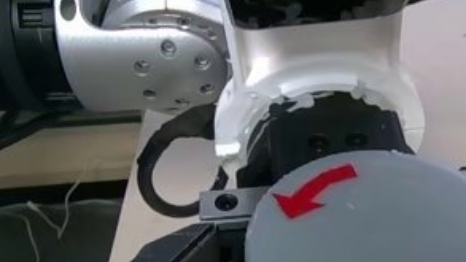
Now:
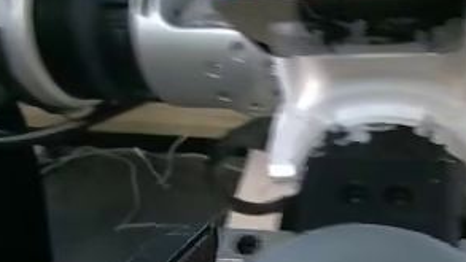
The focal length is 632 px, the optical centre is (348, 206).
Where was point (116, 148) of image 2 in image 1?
[7, 205]
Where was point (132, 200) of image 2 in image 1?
[32, 255]
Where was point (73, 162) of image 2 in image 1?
out of view
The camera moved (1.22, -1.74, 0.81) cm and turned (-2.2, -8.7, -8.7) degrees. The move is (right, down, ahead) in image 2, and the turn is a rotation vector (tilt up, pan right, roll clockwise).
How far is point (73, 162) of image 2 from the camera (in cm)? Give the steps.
In image 1: out of view, so can't triangulate
Depth: about 121.4 cm
